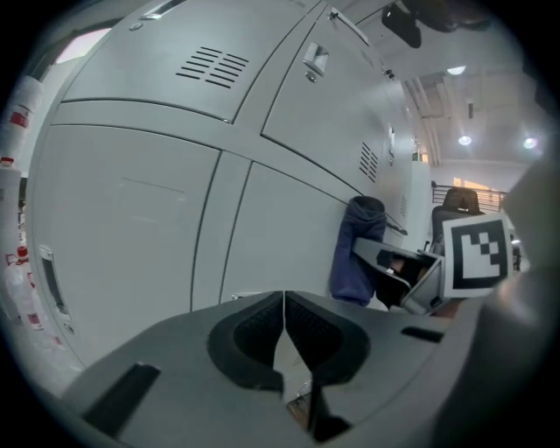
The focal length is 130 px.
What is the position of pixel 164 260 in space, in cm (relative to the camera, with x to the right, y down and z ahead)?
(-11.0, 3.4, 9.7)

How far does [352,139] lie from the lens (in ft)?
0.609

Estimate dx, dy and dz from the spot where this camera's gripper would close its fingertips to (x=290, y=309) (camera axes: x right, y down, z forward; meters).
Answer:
(-0.001, 0.013, -0.018)

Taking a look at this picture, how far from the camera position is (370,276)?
0.548ft

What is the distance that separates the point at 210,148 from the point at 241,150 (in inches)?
1.14

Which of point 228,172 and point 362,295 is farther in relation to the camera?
point 362,295

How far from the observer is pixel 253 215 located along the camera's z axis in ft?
0.434

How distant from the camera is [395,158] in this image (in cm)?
28.4

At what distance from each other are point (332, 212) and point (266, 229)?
101mm

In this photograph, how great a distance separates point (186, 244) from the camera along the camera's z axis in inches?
4.18

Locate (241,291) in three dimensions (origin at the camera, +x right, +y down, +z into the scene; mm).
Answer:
(-47, 77, 138)

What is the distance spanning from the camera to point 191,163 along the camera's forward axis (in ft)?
0.320

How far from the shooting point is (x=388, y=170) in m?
0.266

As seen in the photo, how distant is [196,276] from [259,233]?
79 mm

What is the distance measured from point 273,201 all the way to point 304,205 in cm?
4.1

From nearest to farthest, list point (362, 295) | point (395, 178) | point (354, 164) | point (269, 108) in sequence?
point (269, 108), point (362, 295), point (354, 164), point (395, 178)

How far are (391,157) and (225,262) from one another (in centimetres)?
43.5

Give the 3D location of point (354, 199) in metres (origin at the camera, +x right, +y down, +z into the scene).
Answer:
(0.112, -0.039, 0.186)

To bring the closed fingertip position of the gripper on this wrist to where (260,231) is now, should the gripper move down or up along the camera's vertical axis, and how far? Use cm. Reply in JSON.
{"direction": "up", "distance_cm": 4.6}

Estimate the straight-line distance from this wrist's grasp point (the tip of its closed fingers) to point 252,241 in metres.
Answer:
0.059

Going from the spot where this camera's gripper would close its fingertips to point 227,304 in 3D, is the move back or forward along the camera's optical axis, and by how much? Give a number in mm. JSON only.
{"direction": "back", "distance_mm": 34}

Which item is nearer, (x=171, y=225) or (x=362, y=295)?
(x=171, y=225)

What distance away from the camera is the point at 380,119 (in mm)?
229

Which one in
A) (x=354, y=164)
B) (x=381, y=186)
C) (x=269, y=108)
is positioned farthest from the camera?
(x=381, y=186)

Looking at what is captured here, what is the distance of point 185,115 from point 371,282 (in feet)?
0.989

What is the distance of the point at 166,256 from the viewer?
0.322 ft

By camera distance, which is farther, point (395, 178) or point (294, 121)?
point (395, 178)
